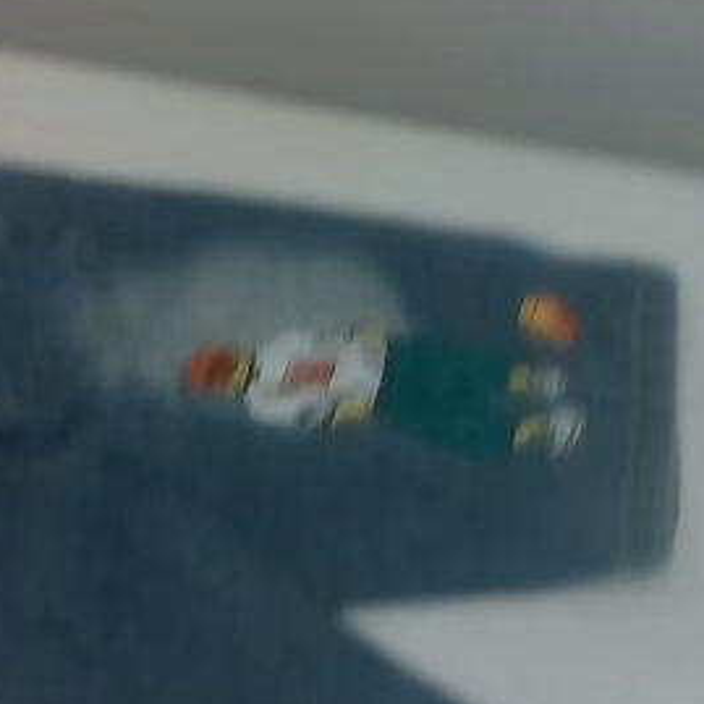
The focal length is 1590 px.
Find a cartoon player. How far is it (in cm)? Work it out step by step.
Position in the image: (477, 401)
Edges: (194, 357), (584, 418)
Size in pixels = sqrt((584 - 194)^2 + (418 - 357)^2) = 395 px
Physical size: about 16.3 cm
Distance = focal length * physical size / size in pixels = 1590 * 16.3 / 395 = 65.6 cm
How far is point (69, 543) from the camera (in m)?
0.582
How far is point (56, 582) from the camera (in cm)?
56.9
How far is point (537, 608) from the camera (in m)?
0.577
